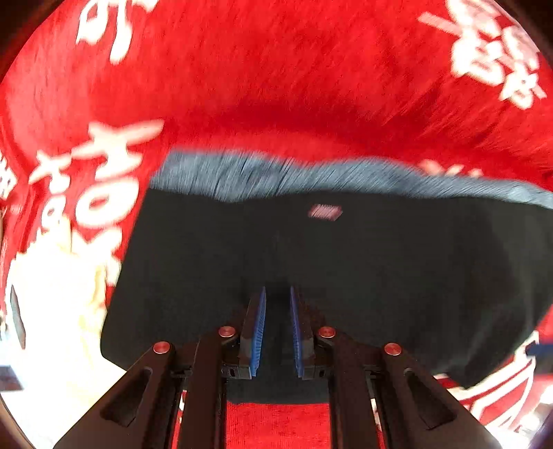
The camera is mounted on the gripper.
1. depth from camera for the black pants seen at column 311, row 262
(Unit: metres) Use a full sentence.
The black pants seen at column 311, row 262 has a depth from the camera of 0.124 m.
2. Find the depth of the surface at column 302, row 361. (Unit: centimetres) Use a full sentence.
The surface at column 302, row 361 is at a depth of 6.5 cm.
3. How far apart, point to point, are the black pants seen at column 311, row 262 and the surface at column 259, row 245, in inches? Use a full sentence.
The vector from the black pants seen at column 311, row 262 to the surface at column 259, row 245 has a length of 1.3 in.
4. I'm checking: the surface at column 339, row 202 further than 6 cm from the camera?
Yep
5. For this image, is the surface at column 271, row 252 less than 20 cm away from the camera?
Yep
